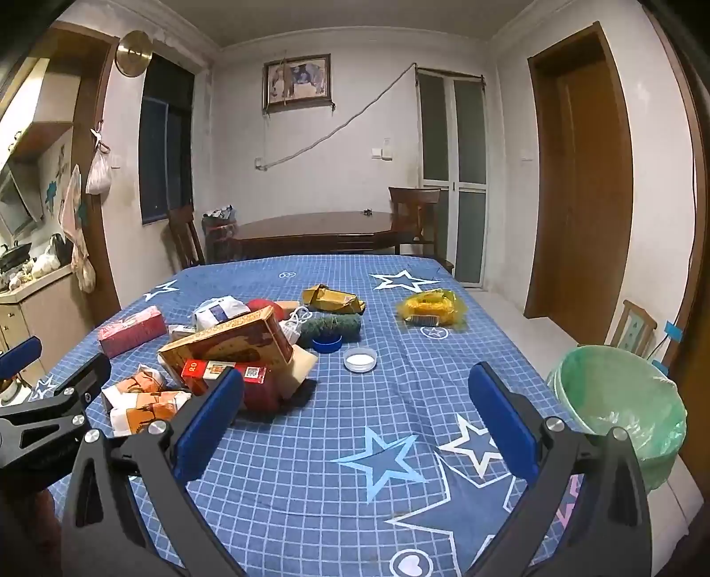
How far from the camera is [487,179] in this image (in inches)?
81.77

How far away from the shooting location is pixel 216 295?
0.54m

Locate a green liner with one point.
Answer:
(620, 408)

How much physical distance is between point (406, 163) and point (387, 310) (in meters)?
1.97

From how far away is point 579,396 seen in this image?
0.975 ft

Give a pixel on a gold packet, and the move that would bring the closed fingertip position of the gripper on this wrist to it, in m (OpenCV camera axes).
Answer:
(332, 300), offset (-0.042, -0.025, 0.316)

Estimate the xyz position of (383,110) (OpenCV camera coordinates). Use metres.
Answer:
(0.215, -1.517, 1.894)

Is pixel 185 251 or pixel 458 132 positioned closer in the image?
pixel 185 251

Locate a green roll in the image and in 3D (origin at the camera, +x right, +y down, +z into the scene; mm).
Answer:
[330, 328], at (-36, 46, 360)

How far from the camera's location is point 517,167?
181.3 cm

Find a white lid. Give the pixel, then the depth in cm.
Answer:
(360, 358), 33.6 cm

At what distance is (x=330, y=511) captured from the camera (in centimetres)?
15.0

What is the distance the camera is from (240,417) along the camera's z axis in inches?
9.30

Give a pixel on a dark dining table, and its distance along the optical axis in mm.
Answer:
(320, 231), 1204 mm

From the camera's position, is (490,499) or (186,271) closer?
(490,499)

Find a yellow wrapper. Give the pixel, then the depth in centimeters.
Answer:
(434, 307), 40.2 centimeters

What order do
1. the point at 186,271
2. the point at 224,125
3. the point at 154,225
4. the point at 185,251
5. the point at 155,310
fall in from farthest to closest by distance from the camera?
the point at 224,125
the point at 185,251
the point at 154,225
the point at 186,271
the point at 155,310

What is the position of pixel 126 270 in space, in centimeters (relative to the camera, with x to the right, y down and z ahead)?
(-133.3, -13.1, 115.1)

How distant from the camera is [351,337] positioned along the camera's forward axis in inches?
15.13

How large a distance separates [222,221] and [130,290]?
0.99 meters

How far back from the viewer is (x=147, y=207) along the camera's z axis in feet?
4.42

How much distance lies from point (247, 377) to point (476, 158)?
8.239 ft

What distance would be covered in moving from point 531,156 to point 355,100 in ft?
4.89
